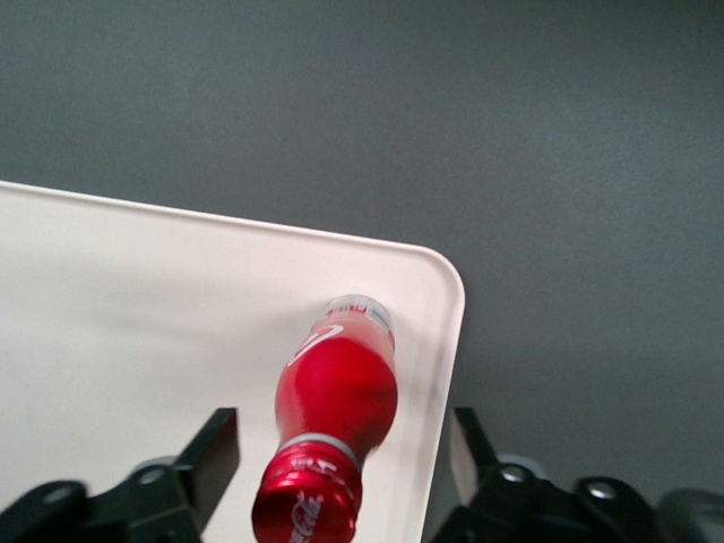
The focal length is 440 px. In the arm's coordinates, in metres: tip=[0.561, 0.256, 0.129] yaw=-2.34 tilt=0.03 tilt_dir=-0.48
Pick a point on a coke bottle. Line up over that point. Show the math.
Coke bottle: at (332, 420)
Where the gripper would land: (339, 421)
Offset right in the picture ~ -0.001 m
Offset up in the picture ~ 0.007 m
Picture right, in the arm's axes = (cos(yaw), sin(yaw)) = (cos(-2.34), sin(-2.34)) = (-0.696, -0.718)
Picture up, in the arm's axes = (-sin(yaw), cos(yaw)) = (0.718, -0.696)
Move = offset right * picture right + offset up * picture up = -0.001 * (-0.696, -0.718) + 0.007 * (0.718, -0.696) = (0.006, -0.004) m
Goal = tip + move = (0.561, 0.256) + (0.006, -0.004) = (0.567, 0.252) m
Length of the move = sqrt(0.006**2 + (-0.004)**2) = 0.007 m
Lined up before moving (within 0.02 m)? 0.007 < 0.02, so yes
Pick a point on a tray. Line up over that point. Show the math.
Tray: at (125, 318)
Where the gripper would land: (339, 421)
Offset right in the picture ~ -0.159 m
Offset up in the picture ~ 0.010 m
Picture right, in the arm's axes = (cos(yaw), sin(yaw)) = (cos(-2.34), sin(-2.34)) = (-0.696, -0.718)
Picture up, in the arm's axes = (-sin(yaw), cos(yaw)) = (0.718, -0.696)
Move = offset right * picture right + offset up * picture up = -0.159 * (-0.696, -0.718) + 0.010 * (0.718, -0.696) = (0.118, 0.107) m
Goal = tip + move = (0.561, 0.256) + (0.118, 0.107) = (0.679, 0.363) m
Length of the move = sqrt(0.118**2 + 0.107**2) = 0.159 m
Lined up before moving (within 0.02 m)? 0.159 >= 0.02, so no
